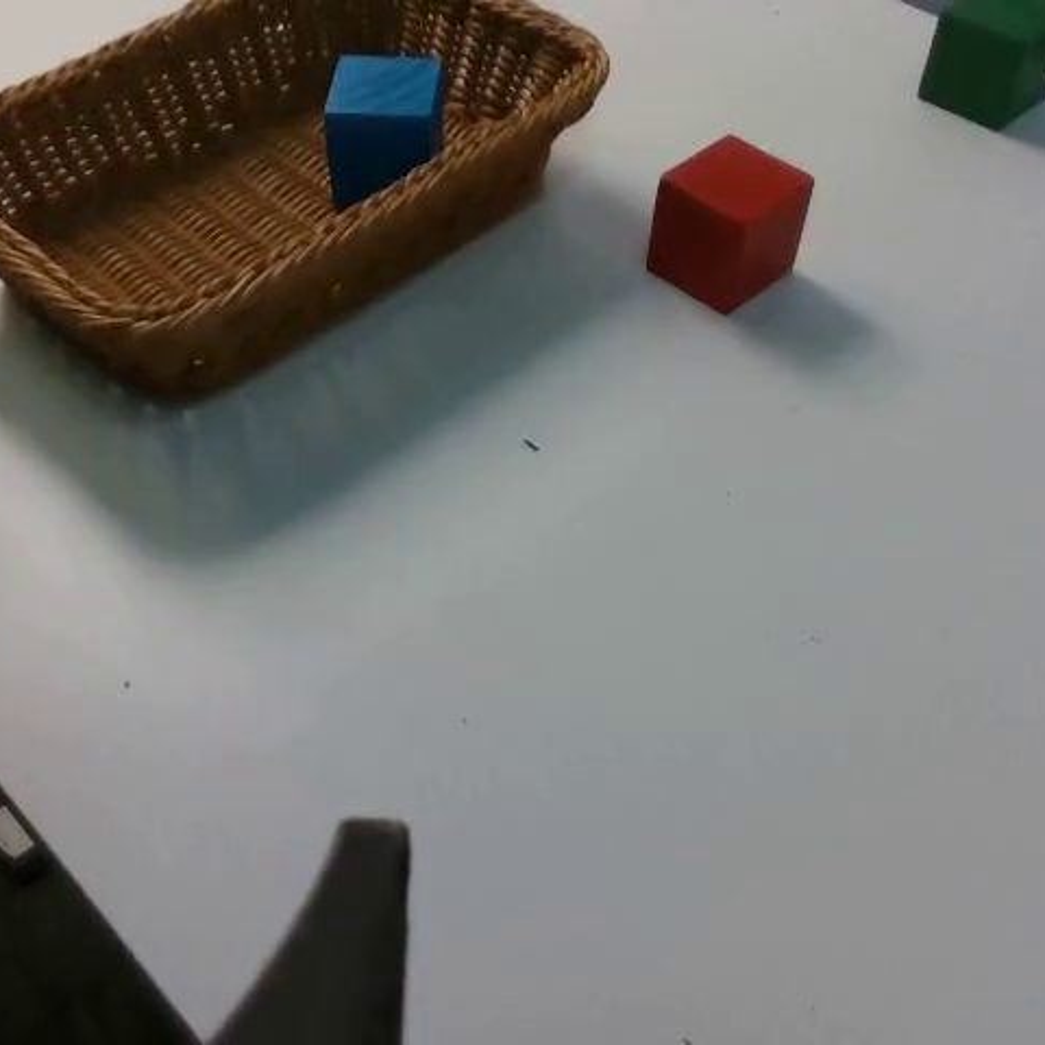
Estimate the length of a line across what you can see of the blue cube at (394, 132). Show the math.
True size ~ 5.3 cm
Edges: (324, 131), (440, 134)
Apparent size = sqrt((440 - 324)**2 + (134 - 131)**2) = 116 px
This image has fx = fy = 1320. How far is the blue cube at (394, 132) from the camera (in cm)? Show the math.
Depth = focal length * true size / apparent size = 1320 * 5.3 / 116 = 60.3 cm
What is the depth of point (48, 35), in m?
0.792
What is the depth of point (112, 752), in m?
0.455
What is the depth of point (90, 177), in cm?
65.5
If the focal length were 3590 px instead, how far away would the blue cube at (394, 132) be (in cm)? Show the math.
Depth = focal length * true size / apparent size = 3590 * 5.3 / 116 = 164.0 cm
